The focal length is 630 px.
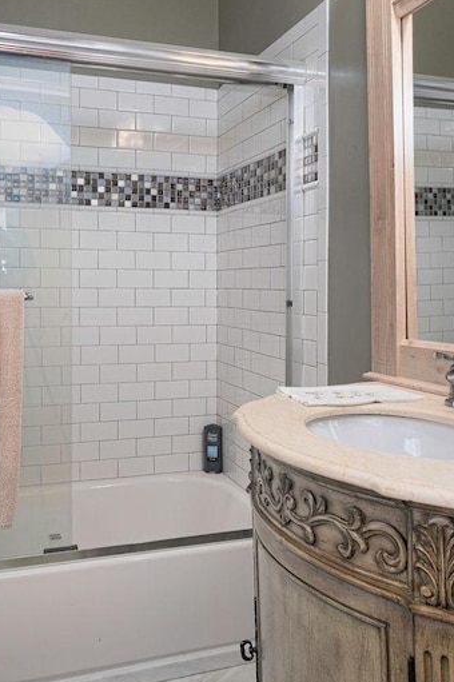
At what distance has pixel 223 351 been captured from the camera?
2880mm

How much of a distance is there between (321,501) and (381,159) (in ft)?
3.19

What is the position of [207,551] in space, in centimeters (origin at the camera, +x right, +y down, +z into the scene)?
(-7, 63, 201)

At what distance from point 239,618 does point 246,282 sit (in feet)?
3.97

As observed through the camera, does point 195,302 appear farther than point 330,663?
Yes

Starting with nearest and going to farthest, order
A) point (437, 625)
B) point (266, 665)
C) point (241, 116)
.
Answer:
1. point (437, 625)
2. point (266, 665)
3. point (241, 116)

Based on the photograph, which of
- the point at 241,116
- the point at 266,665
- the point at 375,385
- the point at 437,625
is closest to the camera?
the point at 437,625

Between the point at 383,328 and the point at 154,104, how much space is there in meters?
1.67

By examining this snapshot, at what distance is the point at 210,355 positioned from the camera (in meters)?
2.95

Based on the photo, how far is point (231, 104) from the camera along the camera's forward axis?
8.82 feet

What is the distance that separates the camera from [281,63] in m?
1.95

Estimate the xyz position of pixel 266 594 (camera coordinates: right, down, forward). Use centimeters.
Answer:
(6, 44, 118)

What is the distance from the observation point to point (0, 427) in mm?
1779

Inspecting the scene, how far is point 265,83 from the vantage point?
1.98m

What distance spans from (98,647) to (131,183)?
1.77 metres

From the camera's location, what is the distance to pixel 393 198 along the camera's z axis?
5.15 feet

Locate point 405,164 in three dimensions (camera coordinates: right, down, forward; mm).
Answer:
(436, -438, 1547)

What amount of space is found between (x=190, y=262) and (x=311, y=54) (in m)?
1.17

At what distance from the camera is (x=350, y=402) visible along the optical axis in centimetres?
132

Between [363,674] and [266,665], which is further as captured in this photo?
[266,665]

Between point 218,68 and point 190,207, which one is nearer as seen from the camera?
point 218,68

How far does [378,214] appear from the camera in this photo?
163 centimetres

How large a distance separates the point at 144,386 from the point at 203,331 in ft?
1.21
